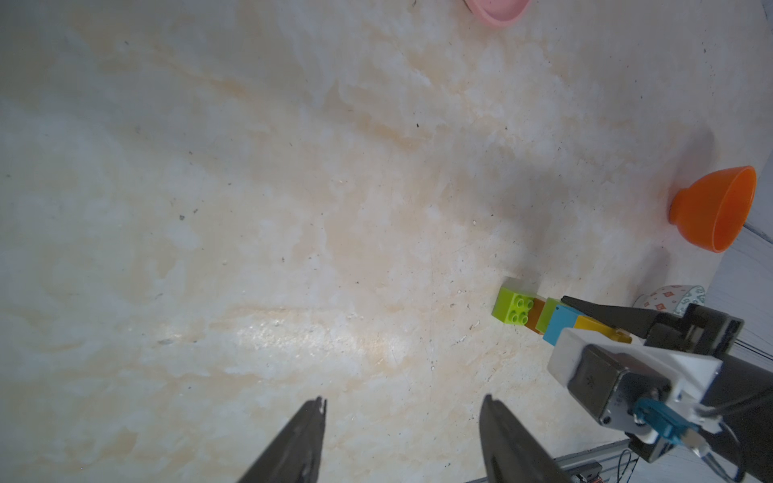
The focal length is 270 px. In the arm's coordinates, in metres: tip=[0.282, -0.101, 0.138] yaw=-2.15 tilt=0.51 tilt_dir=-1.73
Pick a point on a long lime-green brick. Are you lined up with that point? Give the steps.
Long lime-green brick: pixel (514, 307)
Where the gripper would land: (318, 283)
Gap right in the image ≈ 0.191 m
Gap up in the image ≈ -0.051 m
Image right, in the arm's axes = (cos(yaw), sin(yaw)) = (cos(-2.15), sin(-2.15)) = (-0.547, -0.837)
Image up, in the arm's axes = (-sin(yaw), cos(yaw)) = (0.837, -0.547)
Move = gap right × image right + gap up × image up = 0.191 × (-0.547, -0.837) + (-0.051) × (0.837, -0.547) = (-0.147, -0.132) m
Target = tip + move = (0.282, -0.101) + (-0.147, -0.132) = (0.135, -0.233) m
Distance to move = √((-0.147)² + (-0.132)²) = 0.198 m
Lined up (within 0.02 m)? 0.198 ≥ 0.02, so no
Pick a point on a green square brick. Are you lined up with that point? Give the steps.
Green square brick: pixel (548, 313)
Where the gripper would land: (318, 283)
Gap right in the image ≈ 0.210 m
Gap up in the image ≈ -0.051 m
Image right, in the arm's axes = (cos(yaw), sin(yaw)) = (cos(-2.15), sin(-2.15)) = (-0.547, -0.837)
Image up, in the arm's axes = (-sin(yaw), cos(yaw)) = (0.837, -0.547)
Move = gap right × image right + gap up × image up = 0.210 × (-0.547, -0.837) + (-0.051) × (0.837, -0.547) = (-0.158, -0.148) m
Target = tip + move = (0.282, -0.101) + (-0.158, -0.148) = (0.124, -0.249) m
Distance to move = √((-0.158)² + (-0.148)²) = 0.216 m
Lined up (within 0.02 m)? 0.216 ≥ 0.02, so no
